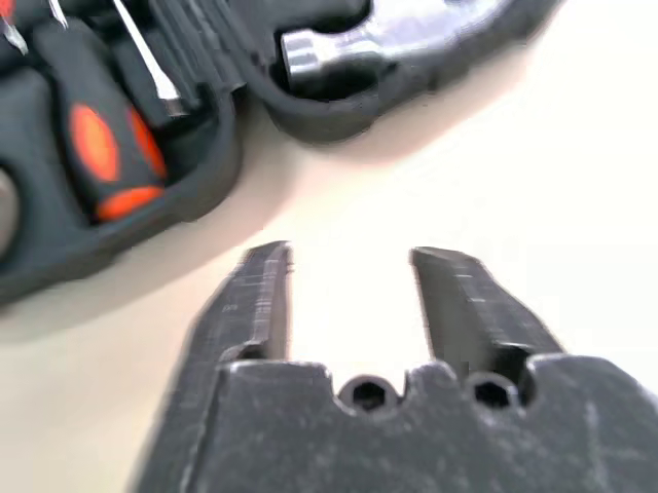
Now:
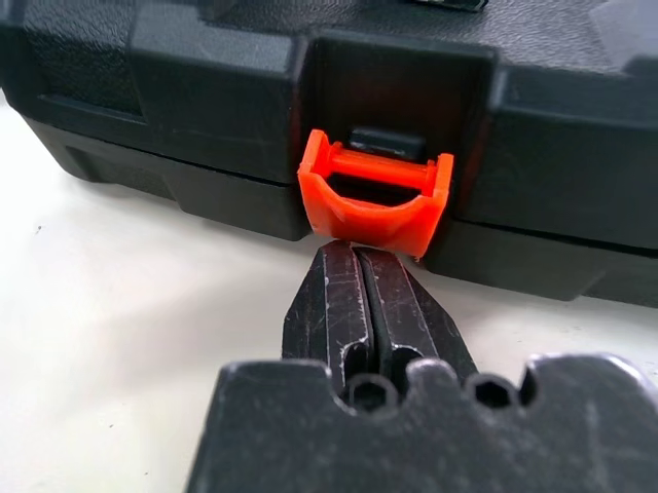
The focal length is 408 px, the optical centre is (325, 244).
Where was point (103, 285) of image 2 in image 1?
out of view
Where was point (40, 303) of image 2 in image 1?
out of view
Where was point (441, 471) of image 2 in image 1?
on the gripper
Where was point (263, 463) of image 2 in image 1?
on the gripper
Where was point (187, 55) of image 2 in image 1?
out of view
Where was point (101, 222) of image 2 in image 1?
out of view
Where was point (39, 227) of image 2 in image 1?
out of view
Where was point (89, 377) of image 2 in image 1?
out of view
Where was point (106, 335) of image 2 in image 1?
out of view
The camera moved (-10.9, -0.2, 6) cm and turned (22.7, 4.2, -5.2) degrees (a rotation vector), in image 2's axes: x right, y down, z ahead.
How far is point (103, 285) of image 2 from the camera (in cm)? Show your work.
In image 1: out of view, so can't triangulate
Estimated depth ≈ 10.8 cm
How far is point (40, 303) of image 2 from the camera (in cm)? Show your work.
In image 1: out of view, so can't triangulate
Estimated depth ≈ 10.5 cm
